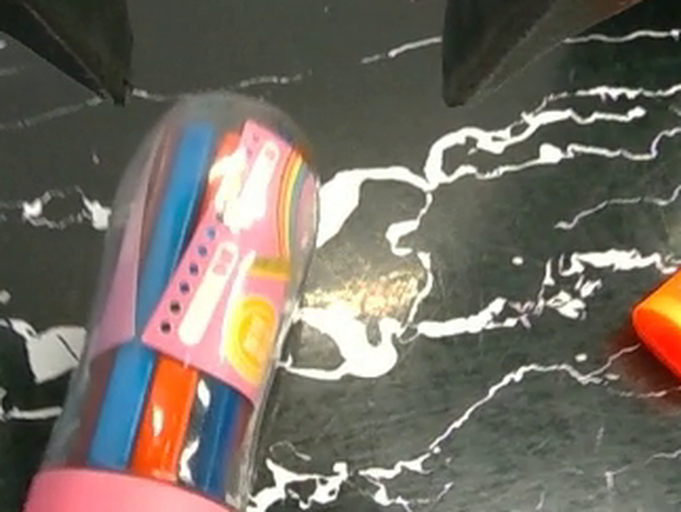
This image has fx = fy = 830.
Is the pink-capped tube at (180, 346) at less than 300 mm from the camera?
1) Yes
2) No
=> 1
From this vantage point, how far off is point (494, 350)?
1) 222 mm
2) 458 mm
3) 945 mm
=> 1
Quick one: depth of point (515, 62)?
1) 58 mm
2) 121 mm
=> 2
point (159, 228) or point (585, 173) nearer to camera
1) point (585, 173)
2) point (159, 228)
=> 2
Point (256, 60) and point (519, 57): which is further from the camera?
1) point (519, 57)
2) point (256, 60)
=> 2
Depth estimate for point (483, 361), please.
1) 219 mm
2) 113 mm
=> 1
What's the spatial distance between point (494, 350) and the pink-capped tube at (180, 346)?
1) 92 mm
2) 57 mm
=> 1
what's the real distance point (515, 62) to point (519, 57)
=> 2 mm
